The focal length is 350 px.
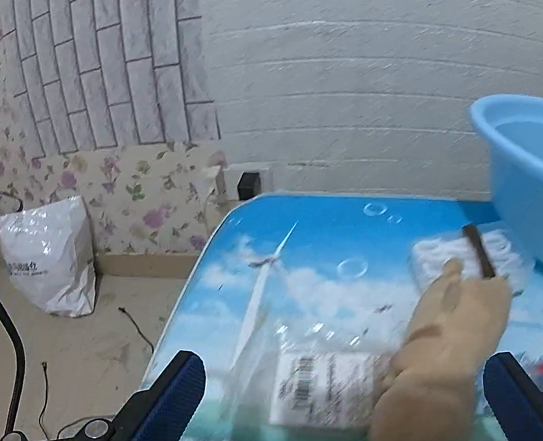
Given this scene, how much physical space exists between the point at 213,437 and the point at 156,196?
2.729 ft

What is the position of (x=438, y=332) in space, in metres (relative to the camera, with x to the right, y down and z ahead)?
(0.074, 0.050, 0.138)

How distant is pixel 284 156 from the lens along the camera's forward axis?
785mm

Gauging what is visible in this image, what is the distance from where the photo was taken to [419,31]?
0.56 meters

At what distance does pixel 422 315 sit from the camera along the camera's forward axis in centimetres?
15.3

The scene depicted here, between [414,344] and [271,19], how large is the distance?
2.148 ft

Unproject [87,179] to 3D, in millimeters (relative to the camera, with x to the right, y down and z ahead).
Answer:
(-546, -129, 928)

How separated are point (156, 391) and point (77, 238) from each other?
3.460 ft

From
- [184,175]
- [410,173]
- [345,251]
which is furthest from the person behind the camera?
[184,175]

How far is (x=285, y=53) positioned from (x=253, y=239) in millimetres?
492

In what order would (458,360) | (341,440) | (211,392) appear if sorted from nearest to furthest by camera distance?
1. (458,360)
2. (341,440)
3. (211,392)

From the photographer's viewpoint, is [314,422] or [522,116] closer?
[314,422]

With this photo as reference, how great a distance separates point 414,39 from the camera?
0.57m

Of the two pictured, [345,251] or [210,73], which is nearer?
[345,251]

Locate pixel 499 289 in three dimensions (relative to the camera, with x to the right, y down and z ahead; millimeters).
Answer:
(118, 35, 152)

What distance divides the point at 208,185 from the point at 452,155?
0.58m

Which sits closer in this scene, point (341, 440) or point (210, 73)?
point (341, 440)

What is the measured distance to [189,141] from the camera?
2.652 feet

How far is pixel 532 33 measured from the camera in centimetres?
48.6

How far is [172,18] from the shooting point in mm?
634

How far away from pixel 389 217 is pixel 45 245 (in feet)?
3.34

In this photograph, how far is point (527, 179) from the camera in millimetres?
187

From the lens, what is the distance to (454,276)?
0.16 m
